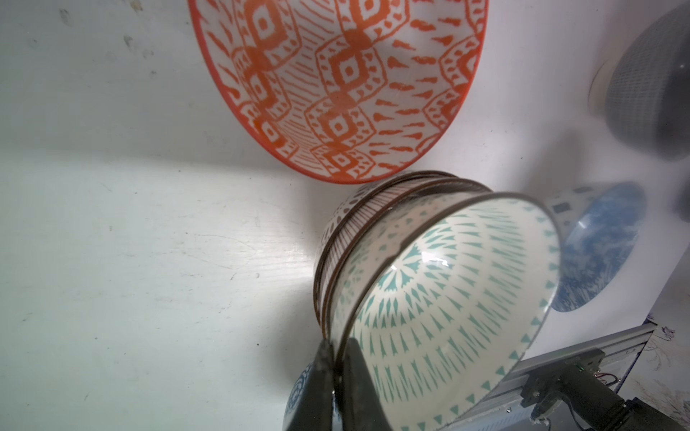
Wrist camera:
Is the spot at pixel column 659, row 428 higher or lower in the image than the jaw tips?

lower

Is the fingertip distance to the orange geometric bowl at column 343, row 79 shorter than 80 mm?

no

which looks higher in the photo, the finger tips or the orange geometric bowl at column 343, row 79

the orange geometric bowl at column 343, row 79

